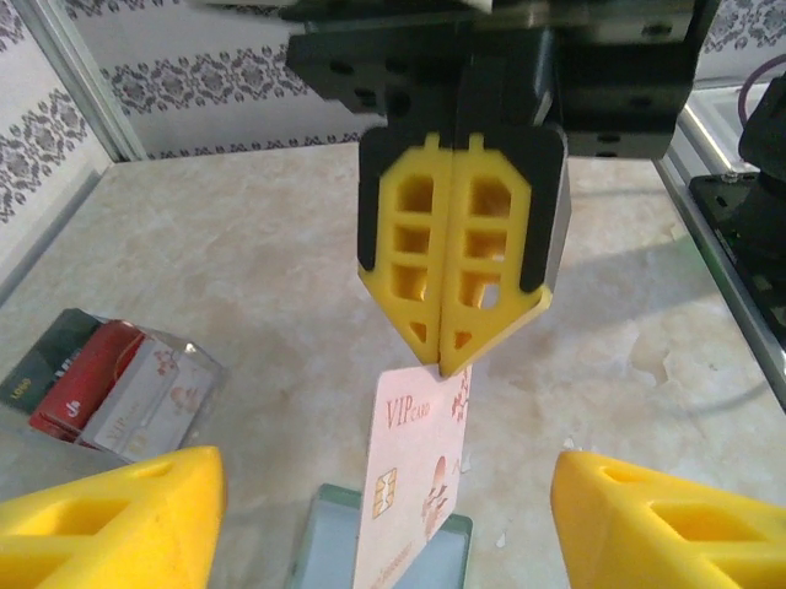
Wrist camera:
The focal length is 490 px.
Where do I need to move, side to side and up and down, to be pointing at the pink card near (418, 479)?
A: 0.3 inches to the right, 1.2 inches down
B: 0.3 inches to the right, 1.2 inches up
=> A
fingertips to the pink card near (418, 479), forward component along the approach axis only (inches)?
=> 1.1 inches
